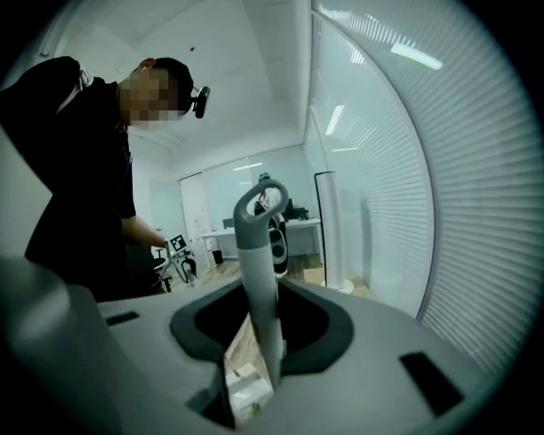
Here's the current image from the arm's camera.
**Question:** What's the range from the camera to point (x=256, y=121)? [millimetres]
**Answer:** 2404

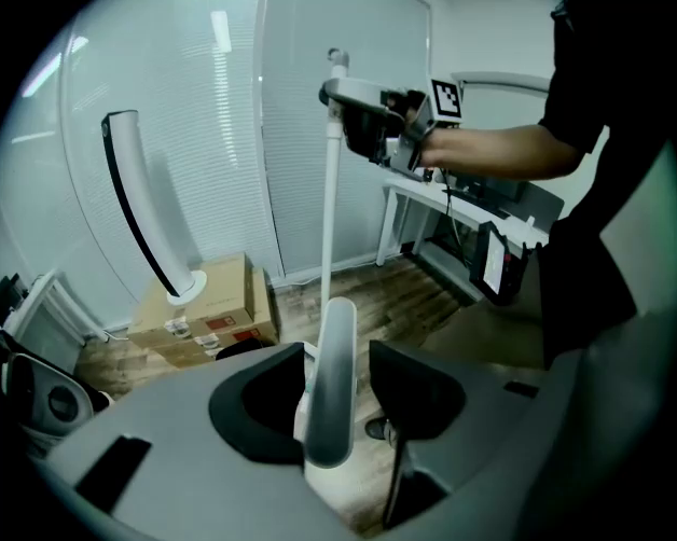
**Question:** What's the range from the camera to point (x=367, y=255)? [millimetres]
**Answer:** 1434

